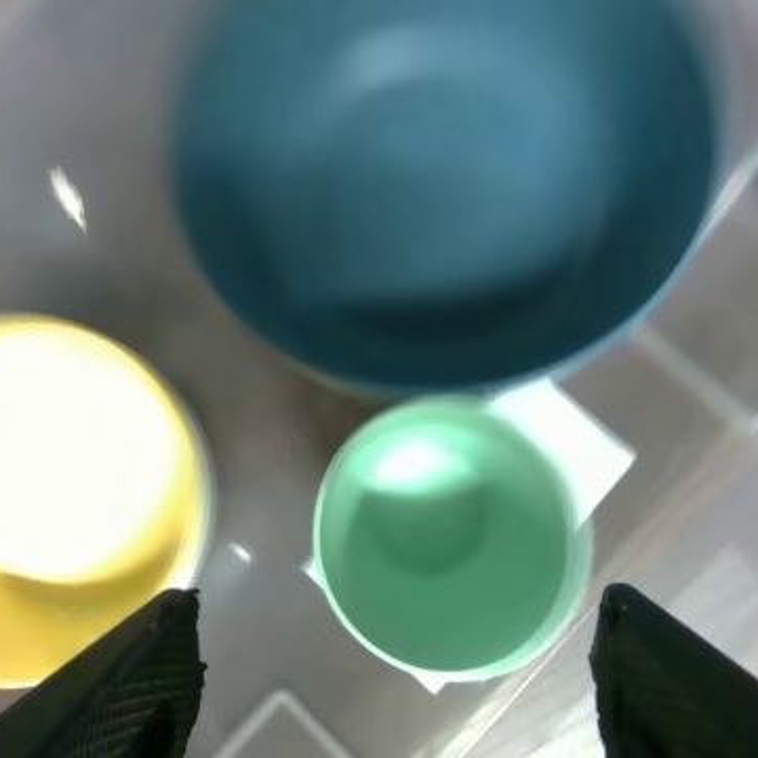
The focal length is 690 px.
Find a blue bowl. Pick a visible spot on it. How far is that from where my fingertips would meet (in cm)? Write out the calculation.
Where the fingertips would meet: at (375, 622), depth ~ 9.5 cm
Blue bowl: at (449, 150), depth ~ 27.6 cm
Ahead = object depth - fingertip depth = 27.6 - 9.5 = 18.1 cm
Right of the fingertips ~ 2.8 cm
Down from the fingertips ~ -12.7 cm
Total distance = sqrt(ahead**2 + right**2 + down**2) = sqrt(18.1**2 + 2.8**2 + (-12.7)**2) = 22.3 cm
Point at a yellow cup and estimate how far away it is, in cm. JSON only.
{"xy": [24, 485], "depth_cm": 27.4}
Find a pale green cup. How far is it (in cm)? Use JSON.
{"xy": [422, 546], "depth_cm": 25.1}
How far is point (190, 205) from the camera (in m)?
0.219
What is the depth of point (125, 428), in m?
0.275
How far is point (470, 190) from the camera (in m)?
0.274
